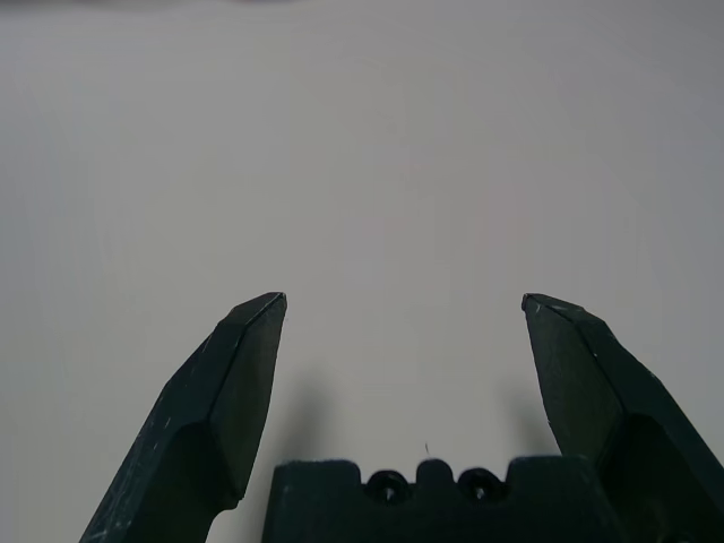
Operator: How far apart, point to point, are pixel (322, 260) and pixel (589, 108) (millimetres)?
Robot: About 268 millimetres apart.
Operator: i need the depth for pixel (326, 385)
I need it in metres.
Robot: 0.149 metres or so.
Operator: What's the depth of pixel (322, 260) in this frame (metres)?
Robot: Its depth is about 0.187 metres.
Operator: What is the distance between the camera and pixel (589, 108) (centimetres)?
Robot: About 33.2 centimetres from the camera.
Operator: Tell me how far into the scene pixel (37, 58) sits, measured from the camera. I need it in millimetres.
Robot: The depth is 270 millimetres.
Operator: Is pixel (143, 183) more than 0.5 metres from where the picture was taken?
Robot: nope
